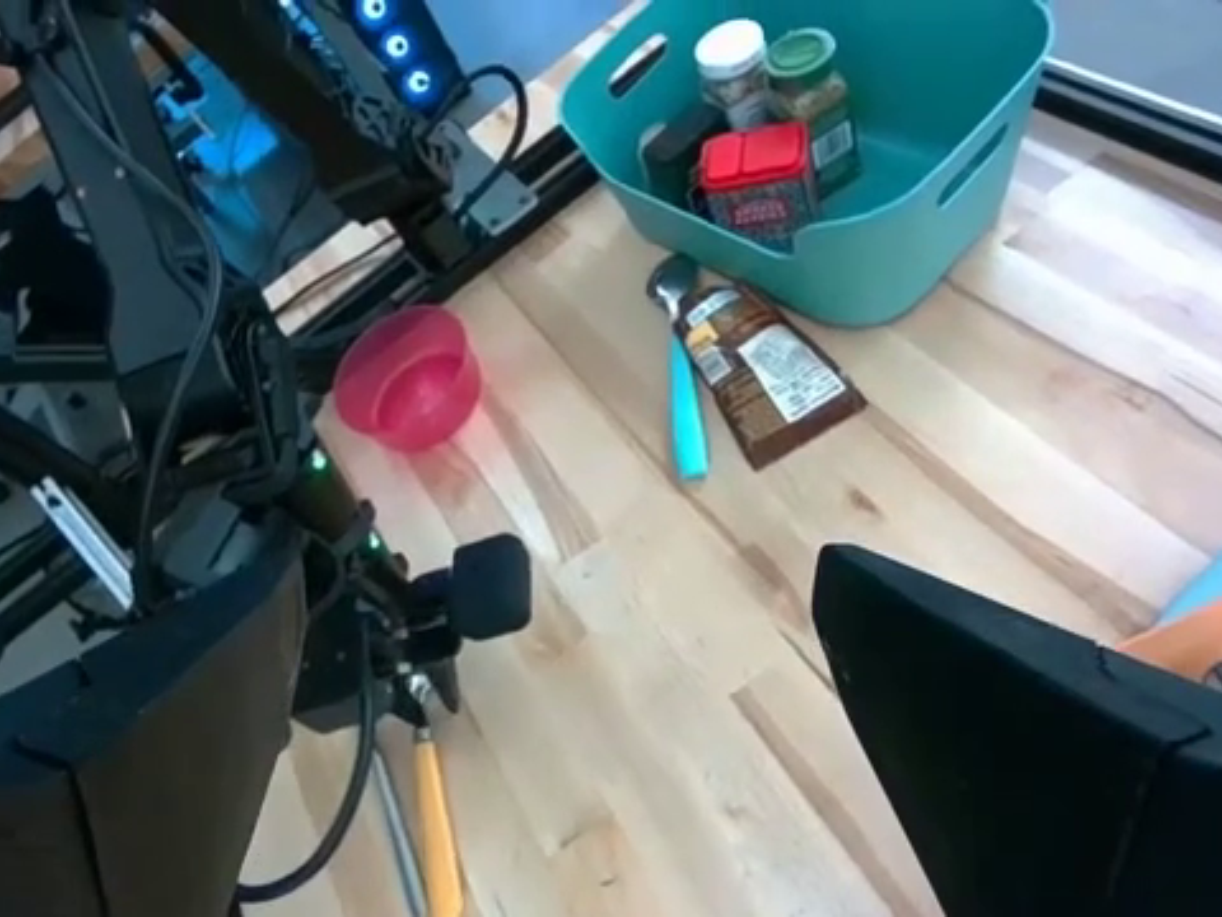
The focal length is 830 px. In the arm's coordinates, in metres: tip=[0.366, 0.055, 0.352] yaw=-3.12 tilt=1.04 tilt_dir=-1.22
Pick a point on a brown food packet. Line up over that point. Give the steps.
Brown food packet: pixel (785, 393)
Where the gripper would land: (912, 891)
Gap right in the image ≈ -0.004 m
Gap up in the image ≈ 0.280 m
Image right, in the arm's axes = (cos(yaw), sin(yaw)) = (cos(-3.12), sin(-3.12)) = (-1.000, -0.022)
Image up, in the arm's axes = (-sin(yaw), cos(yaw)) = (0.022, -1.000)
Move = gap right · image right + gap up · image up = -0.004 · (-1.000, -0.022) + 0.280 · (0.022, -1.000) = (0.010, -0.280) m
Target = tip + move = (0.366, 0.055) + (0.010, -0.280) = (0.376, -0.225) m
Length of the move = √(0.010² + (-0.280)²) = 0.280 m
Lined up before the move (within 0.02 m)? 0.280 ≥ 0.02, so no
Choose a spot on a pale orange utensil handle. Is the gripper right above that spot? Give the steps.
Pale orange utensil handle: pixel (434, 811)
Where the gripper would land: (912, 891)
Gap right in the image ≈ -0.246 m
Gap up in the image ≈ 0.053 m
Image right, in the arm's axes = (cos(yaw), sin(yaw)) = (cos(-3.12), sin(-3.12)) = (-1.000, -0.022)
Image up, in the arm's axes = (-sin(yaw), cos(yaw)) = (0.022, -1.000)
Move = gap right · image right + gap up · image up = -0.246 · (-1.000, -0.022) + 0.053 · (0.022, -1.000) = (0.247, -0.048) m
Target = tip + move = (0.366, 0.055) + (0.247, -0.048) = (0.613, 0.007) m
Length of the move = √(0.247² + (-0.048)²) = 0.252 m
Lined up (within 0.02 m)? 0.252 ≥ 0.02, so no
